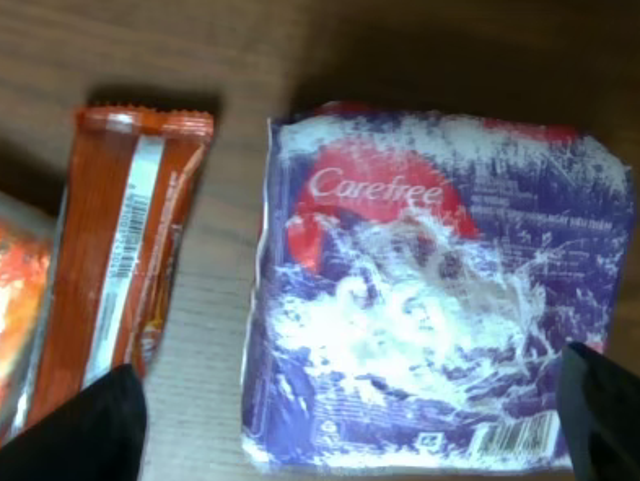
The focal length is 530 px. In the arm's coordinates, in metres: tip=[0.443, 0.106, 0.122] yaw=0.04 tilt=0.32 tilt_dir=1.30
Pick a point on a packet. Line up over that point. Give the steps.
Packet: pixel (450, 217)
Where the gripper would land: (314, 296)
Offset right in the image ≈ 0.041 m
Offset up in the image ≈ 0.023 m
Image right, in the arm's axes = (cos(yaw), sin(yaw)) = (cos(0.04), sin(0.04)) = (0.999, 0.040)
Image up, in the arm's axes = (-sin(yaw), cos(yaw)) = (-0.040, 0.999)
Move = offset right × image right + offset up × image up = 0.041 × (0.999, 0.040) + 0.023 × (-0.040, 0.999) = (0.040, 0.025) m
Goal = tip + move = (0.443, 0.106) + (0.040, 0.025) = (0.483, 0.131) m
Length of the move = √(0.040² + 0.025²) = 0.047 m
Lined up to begin with (within 0.02 m)? 0.047 ≥ 0.02, so no
